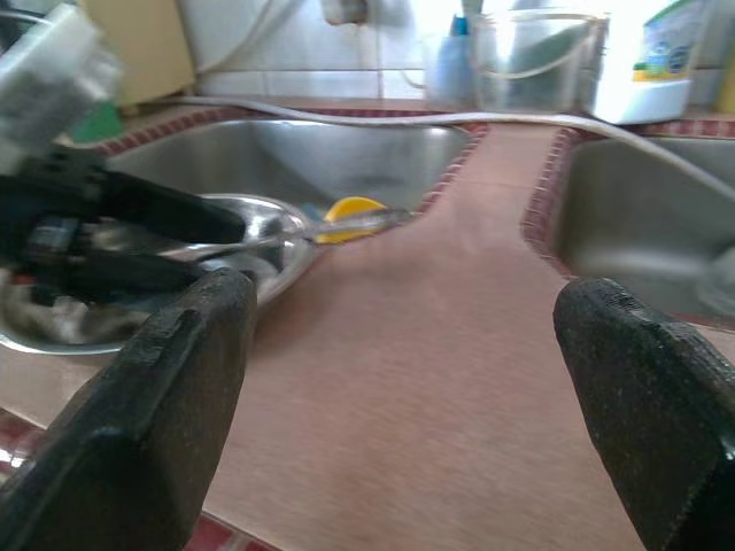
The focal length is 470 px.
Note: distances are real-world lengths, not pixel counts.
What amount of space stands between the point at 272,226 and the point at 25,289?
12.2 centimetres

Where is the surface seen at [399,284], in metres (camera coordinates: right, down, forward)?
(0.017, 0.007, 0.240)

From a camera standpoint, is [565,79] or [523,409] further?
[565,79]

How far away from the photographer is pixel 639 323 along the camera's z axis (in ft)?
0.244

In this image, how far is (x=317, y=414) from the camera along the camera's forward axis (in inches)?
6.71

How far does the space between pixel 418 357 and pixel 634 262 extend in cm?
41.3

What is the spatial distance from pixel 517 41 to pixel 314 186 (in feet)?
1.045

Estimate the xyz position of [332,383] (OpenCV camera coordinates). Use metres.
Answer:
(-0.014, 0.045, 0.183)

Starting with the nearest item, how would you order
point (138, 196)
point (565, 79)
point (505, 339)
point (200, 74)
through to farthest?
1. point (505, 339)
2. point (138, 196)
3. point (565, 79)
4. point (200, 74)

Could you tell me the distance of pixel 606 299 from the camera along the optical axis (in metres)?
0.086

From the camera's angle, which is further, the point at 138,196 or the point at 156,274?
the point at 138,196

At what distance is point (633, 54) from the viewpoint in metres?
0.414

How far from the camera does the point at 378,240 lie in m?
0.282

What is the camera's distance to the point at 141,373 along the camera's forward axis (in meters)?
0.062

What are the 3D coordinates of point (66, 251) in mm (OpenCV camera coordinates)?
(-126, -8, 192)

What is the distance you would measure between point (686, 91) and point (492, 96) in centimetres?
17.7

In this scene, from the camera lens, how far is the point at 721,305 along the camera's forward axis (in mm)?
391

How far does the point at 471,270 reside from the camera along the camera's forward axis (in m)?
0.245

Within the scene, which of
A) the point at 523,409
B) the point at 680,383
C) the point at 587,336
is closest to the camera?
the point at 680,383

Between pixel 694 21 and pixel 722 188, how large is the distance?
5.99 inches

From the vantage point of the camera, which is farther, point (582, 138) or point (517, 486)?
point (582, 138)

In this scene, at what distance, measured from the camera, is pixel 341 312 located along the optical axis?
0.223 metres

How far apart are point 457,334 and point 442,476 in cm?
6.9
